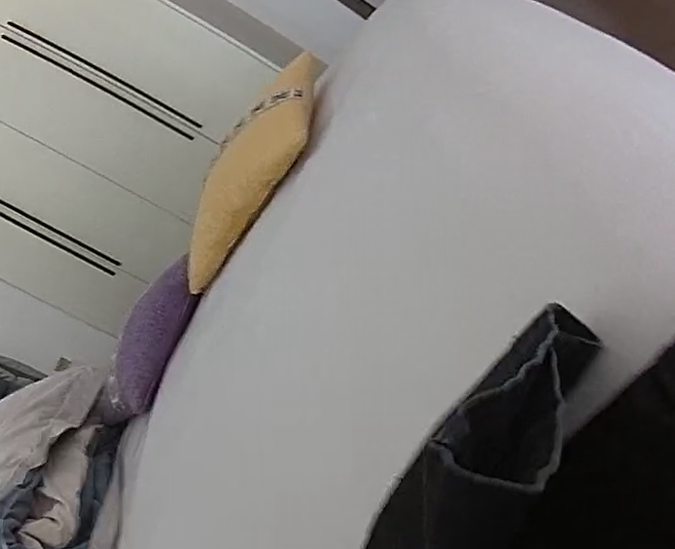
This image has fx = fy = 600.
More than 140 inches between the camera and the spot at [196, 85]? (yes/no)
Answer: no
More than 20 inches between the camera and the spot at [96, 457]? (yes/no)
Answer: yes
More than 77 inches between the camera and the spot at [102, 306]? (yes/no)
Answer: yes
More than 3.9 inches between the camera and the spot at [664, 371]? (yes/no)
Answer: yes
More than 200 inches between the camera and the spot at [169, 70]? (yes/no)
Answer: no
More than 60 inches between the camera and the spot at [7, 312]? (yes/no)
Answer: yes
